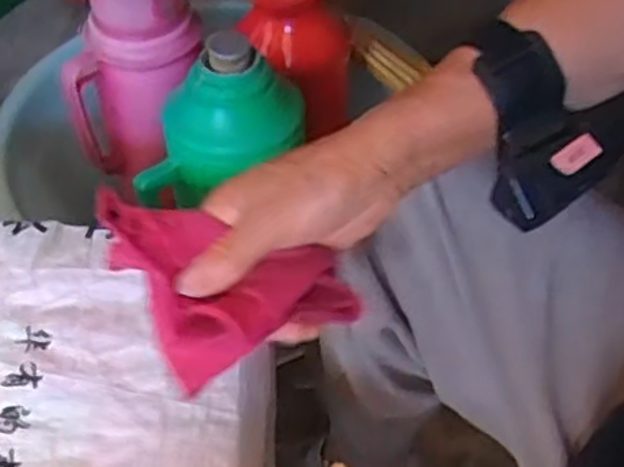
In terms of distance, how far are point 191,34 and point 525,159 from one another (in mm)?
449

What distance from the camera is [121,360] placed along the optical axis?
20.69 inches

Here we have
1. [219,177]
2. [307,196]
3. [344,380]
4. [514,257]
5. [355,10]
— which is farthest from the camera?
[355,10]

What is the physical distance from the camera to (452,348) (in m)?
0.511

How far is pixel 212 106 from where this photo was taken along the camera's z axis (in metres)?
0.664

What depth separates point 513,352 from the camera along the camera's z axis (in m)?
0.476

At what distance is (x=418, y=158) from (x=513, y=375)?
6.17 inches

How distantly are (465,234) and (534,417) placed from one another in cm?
11.6

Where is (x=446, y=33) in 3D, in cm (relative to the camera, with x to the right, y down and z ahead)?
(18.5, -27.6, 112.7)

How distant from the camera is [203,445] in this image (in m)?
0.486

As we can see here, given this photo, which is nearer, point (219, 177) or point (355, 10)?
point (219, 177)

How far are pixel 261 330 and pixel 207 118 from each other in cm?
32.2

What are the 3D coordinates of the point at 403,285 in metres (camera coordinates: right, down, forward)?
(0.056, 0.032, 0.505)

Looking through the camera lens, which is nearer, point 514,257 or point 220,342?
point 220,342

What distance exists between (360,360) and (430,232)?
122 millimetres

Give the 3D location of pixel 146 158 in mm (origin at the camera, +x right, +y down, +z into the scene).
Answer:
(-175, -80, 855)

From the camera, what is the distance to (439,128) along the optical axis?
0.394m

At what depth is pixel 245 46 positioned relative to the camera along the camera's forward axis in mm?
654

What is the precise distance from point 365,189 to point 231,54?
307 mm

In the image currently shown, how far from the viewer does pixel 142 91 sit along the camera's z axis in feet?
2.603

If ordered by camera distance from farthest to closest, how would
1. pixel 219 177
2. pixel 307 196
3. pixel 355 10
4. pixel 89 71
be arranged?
pixel 355 10
pixel 89 71
pixel 219 177
pixel 307 196

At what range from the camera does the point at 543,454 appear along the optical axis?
1.567 feet

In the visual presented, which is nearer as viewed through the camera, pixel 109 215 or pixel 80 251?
pixel 109 215
